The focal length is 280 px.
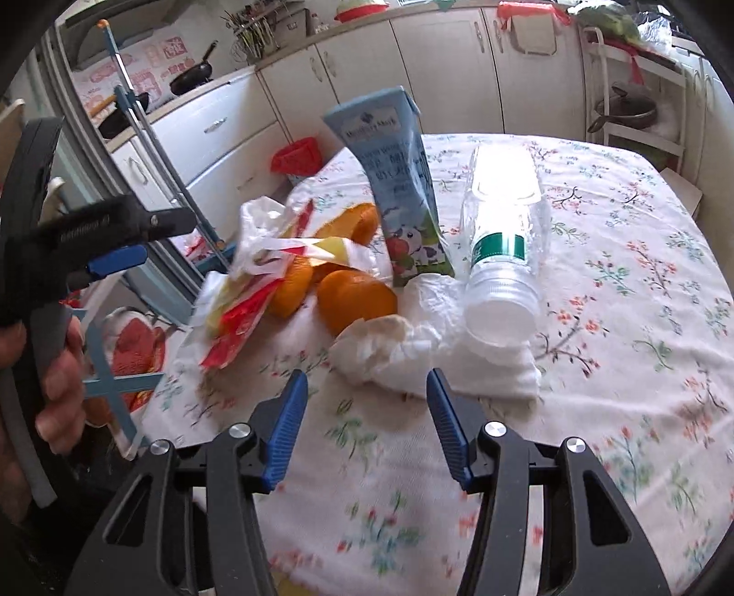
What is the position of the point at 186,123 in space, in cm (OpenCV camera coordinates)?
(-74.2, -76.1, 79.6)

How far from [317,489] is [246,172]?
1375 mm

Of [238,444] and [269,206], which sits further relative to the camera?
[269,206]

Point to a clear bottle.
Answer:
(503, 239)

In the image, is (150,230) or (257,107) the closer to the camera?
(150,230)

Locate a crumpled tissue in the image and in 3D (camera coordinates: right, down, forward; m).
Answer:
[381,349], at (0.008, 0.021, 0.145)

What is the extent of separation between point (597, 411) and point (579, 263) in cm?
10.9

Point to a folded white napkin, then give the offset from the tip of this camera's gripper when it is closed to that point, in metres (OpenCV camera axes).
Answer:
[496, 367], offset (0.065, -0.006, 0.003)

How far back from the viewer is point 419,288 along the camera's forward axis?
6.13 inches

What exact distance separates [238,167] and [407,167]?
128.7 centimetres

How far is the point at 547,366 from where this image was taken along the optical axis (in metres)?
0.128

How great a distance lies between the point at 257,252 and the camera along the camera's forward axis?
0.621ft

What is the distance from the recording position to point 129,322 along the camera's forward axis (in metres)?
0.342

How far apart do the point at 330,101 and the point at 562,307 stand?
137.5cm

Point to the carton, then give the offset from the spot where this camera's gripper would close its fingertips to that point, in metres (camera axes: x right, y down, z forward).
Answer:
[395,184], offset (0.014, -0.101, 0.008)

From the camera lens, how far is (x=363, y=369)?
0.150 meters

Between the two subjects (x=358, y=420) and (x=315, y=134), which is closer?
(x=358, y=420)

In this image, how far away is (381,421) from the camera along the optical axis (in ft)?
0.457

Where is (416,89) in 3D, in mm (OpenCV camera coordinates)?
(207, -907, 903)

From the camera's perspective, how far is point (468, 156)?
0.297 meters

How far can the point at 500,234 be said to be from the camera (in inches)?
5.37
